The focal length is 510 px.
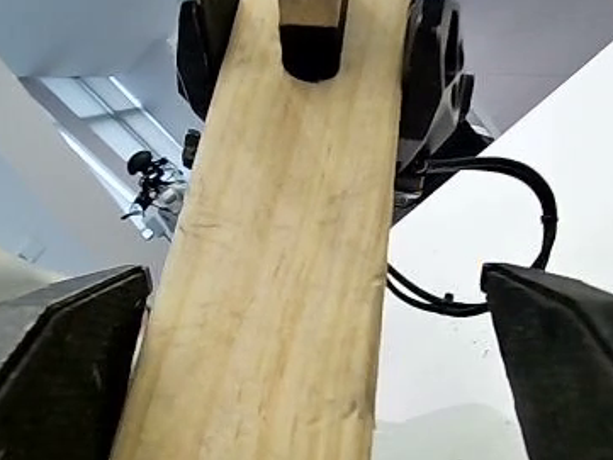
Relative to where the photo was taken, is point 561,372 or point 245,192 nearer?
point 561,372

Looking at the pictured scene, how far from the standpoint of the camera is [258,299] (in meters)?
0.090

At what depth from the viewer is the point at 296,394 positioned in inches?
3.19

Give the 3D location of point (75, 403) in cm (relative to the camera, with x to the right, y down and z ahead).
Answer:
(-3.2, 2.4, 7.3)

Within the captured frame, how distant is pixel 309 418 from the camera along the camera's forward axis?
0.259 ft

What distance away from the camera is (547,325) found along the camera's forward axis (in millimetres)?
76

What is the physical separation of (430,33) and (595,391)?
0.079m

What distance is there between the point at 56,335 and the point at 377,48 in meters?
0.085

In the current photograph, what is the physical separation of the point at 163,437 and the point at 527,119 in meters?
0.672

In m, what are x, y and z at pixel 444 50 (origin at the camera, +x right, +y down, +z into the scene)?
(0.031, -0.040, 0.116)

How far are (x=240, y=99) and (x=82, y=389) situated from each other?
64 millimetres

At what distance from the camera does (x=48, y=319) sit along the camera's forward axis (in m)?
0.069

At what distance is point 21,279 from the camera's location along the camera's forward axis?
31.1 centimetres

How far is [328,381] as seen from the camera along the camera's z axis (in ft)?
0.269

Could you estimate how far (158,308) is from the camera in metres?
0.088

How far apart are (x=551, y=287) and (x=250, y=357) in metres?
0.048

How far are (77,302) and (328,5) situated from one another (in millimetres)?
71

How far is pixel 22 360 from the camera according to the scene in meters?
0.063

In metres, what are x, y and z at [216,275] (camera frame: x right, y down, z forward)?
(-0.016, 0.008, 0.091)
